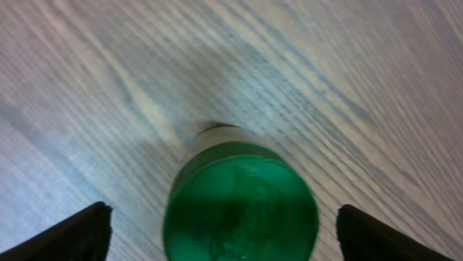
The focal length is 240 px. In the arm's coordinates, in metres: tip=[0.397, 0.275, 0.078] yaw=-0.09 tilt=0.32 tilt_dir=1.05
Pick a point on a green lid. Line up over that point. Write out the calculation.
Green lid: at (241, 217)
Going straight down, the gripper lands at: (228, 215)
Gap right in the image ≈ 0.005 m
Gap up in the image ≈ 0.001 m
Image right, in the arm's axes = (cos(yaw), sin(yaw)) = (cos(-0.09), sin(-0.09)) = (0.996, -0.090)
Image up, in the arm's axes = (-sin(yaw), cos(yaw)) = (0.090, 0.996)
Move = gap right × image right + gap up × image up = 0.005 × (0.996, -0.090) + 0.001 × (0.090, 0.996) = (0.005, 0.001) m
Target = tip + move = (0.397, 0.275) + (0.005, 0.001) = (0.402, 0.276) m
Distance to move = √(0.005² + 0.001²) = 0.005 m
Lined up before the move (within 0.02 m)? 0.005 < 0.02, so yes
